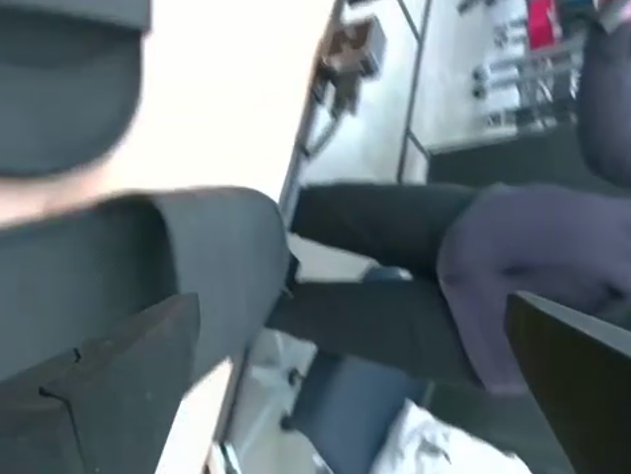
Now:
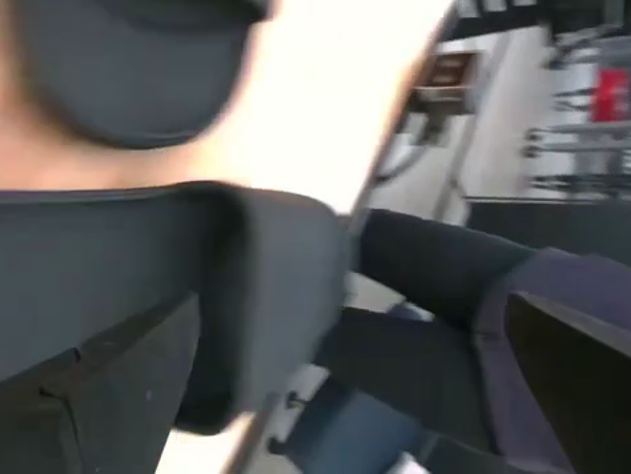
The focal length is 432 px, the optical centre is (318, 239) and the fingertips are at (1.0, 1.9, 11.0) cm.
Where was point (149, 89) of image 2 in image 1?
[49, 121]
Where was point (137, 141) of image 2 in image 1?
[49, 169]
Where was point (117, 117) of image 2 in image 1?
[25, 152]
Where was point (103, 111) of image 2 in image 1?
[10, 149]
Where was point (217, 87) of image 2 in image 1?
[115, 105]
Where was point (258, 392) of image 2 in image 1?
[207, 359]
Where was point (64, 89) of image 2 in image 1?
out of view
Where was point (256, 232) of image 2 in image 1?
[174, 233]
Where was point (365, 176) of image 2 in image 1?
[292, 152]
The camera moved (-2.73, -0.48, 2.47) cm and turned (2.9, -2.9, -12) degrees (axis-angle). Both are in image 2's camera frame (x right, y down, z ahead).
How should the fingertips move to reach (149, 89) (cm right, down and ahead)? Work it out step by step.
In image 1: (49, 121)
Lens distortion: small
Without the rotation = (49, 121) rotated by (-2.9, 2.9, 12) degrees = (109, 98)
Shift in x = 109 - 149 = -40 px
Pixels from centre = 109 - 318 = -209 px
Depth = (focal length × move right - pixels from centre × move ahead) / shift = (432 × (-2.73) - (-209) × 2.47) / (-40) = (-1179.36 - (-516.23)) / (-40) = -663.13 / (-40) = 16.6 cm
Right of the camera = (x - centre x) × depth / focal length = (149 - 318) × 16.6 / 432 = -6.5 cm
Down from the camera = (y - centre y) × depth / focal length = (89 - 239) × 16.6 / 432 = -5.8 cm
Offset = (right, down, depth) - fingertips = (-6.5, -5.8, 16.6) - (1.0, 1.9, 11.0) = (-7.5, -7.7, 5.6) cm
If I closed now, would that point be between the fingertips? no
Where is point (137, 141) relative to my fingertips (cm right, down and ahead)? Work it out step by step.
In image 1: (49, 169)
Lens distortion: small
Without the rotation = (49, 169) rotated by (-2.9, 2.9, 12) degrees = (98, 143)
Shift in x = 98 - 137 = -39 px
Pixels from centre = 98 - 318 = -220 px
Depth = (focal length × move right - pixels from centre × move ahead) / shift = (432 × (-2.73) - (-220) × 2.47) / (-39) = (-1179.36 - (-543.4)) / (-39) = -635.96 / (-39) = 16.3 cm
Right of the camera = (x - centre x) × depth / focal length = (137 - 318) × 16.3 / 432 = -6.8 cm
Down from the camera = (y - centre y) × depth / focal length = (141 - 239) × 16.3 / 432 = -3.7 cm
Offset = (right, down, depth) - fingertips = (-6.8, -3.7, 16.3) - (1.0, 1.9, 11.0) = (-7.8, -5.6, 5.3) cm
If I closed now, would that point be between the fingertips? no
